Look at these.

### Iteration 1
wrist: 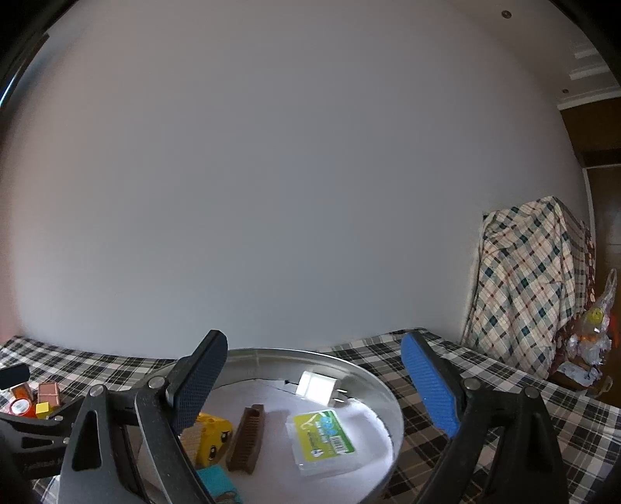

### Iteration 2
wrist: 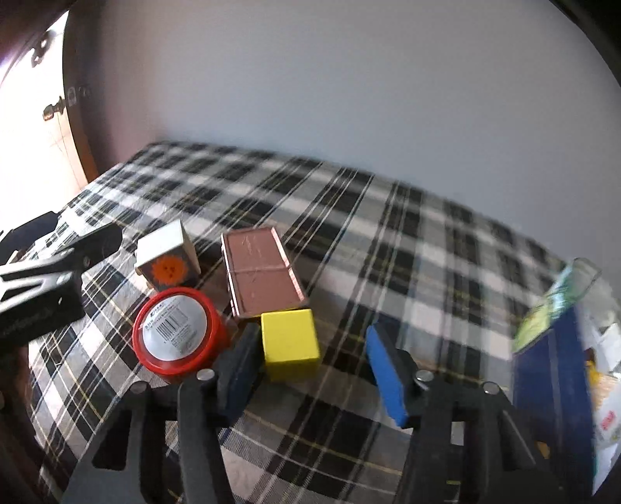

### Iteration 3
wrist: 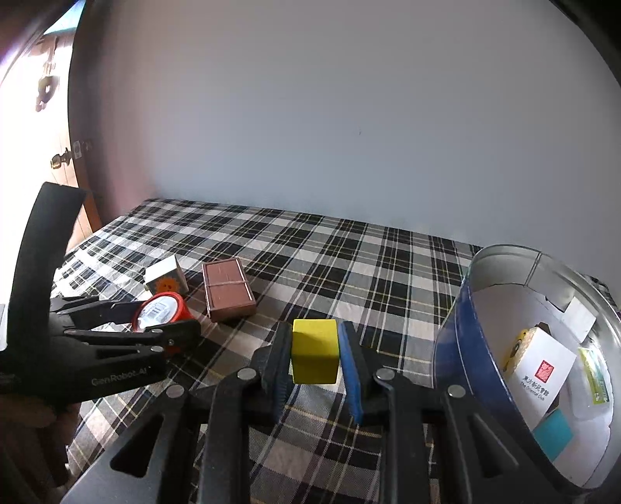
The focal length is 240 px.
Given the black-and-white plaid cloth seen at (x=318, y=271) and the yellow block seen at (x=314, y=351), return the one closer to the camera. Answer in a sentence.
Of the black-and-white plaid cloth seen at (x=318, y=271) and the yellow block seen at (x=314, y=351), the lower depth value goes to the yellow block.
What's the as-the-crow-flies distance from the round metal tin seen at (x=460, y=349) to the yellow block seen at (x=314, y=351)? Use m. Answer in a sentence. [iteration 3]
Measured point to point, the round metal tin seen at (x=460, y=349) and the yellow block seen at (x=314, y=351) are 0.090 m apart.
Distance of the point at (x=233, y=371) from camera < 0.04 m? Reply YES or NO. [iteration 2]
NO.
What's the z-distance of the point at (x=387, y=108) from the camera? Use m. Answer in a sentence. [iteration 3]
Measured from the camera, the point at (x=387, y=108) is 0.258 m away.
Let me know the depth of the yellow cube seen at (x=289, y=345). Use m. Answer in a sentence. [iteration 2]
The yellow cube seen at (x=289, y=345) appears at a camera distance of 0.102 m.
